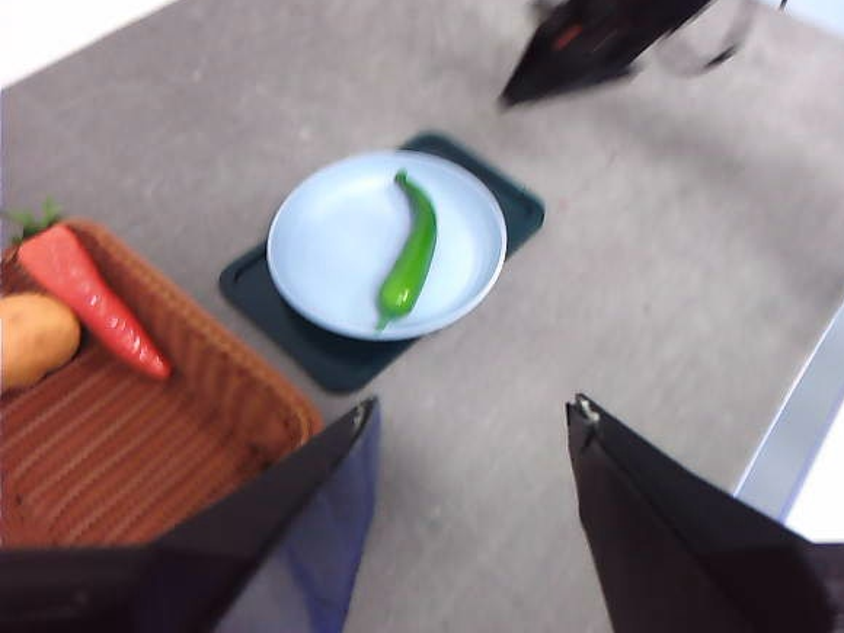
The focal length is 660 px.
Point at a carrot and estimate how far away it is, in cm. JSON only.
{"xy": [53, 255], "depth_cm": 47.9}
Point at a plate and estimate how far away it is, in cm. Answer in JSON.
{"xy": [341, 229], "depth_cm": 60.0}
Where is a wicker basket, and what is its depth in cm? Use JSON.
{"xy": [114, 454], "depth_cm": 46.2}
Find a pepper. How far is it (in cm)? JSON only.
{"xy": [402, 287], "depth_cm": 54.7}
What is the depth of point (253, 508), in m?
0.087
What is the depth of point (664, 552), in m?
0.085
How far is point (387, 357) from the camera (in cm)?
52.9
